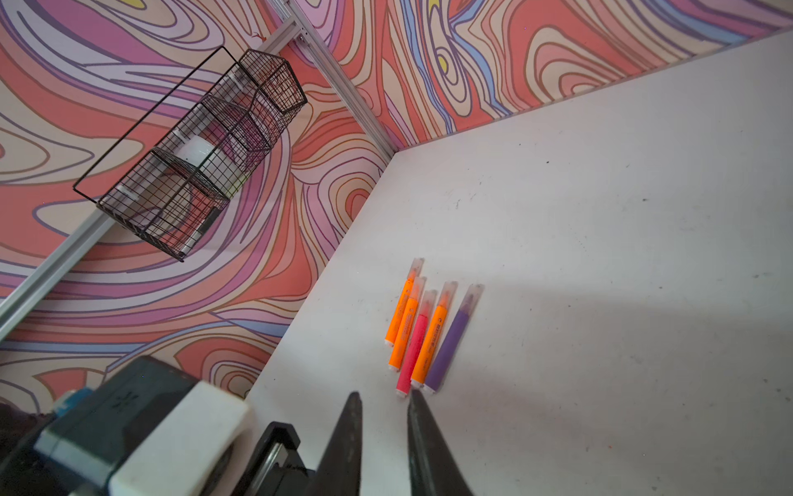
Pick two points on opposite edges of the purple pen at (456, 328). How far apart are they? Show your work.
Real size ≈ 13.6 cm
Opposite edges: (428, 390), (478, 284)
Size in pixels = √((478 - 428)² + (390 - 284)²) = 117 px
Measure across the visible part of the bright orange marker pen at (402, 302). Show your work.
Real size ≈ 14.0 cm
Opposite edges: (388, 344), (419, 258)
Size in pixels = √((419 - 388)² + (344 - 258)²) = 91 px
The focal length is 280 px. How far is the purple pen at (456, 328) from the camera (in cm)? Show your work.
Depth = focal length · real size / size in pixels = 280 · 13.6 / 117 = 32.5 cm
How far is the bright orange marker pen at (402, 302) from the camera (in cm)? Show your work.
Depth = focal length · real size / size in pixels = 280 · 14.0 / 91 = 43.1 cm
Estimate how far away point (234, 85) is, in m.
0.564
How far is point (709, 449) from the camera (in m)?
0.182
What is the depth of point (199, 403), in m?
0.086
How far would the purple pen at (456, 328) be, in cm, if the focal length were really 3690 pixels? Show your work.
Depth = focal length · real size / size in pixels = 3690 · 13.6 / 117 = 428.9 cm
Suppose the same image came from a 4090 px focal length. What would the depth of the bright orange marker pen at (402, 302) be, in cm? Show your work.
Depth = focal length · real size / size in pixels = 4090 · 14.0 / 91 = 629.2 cm
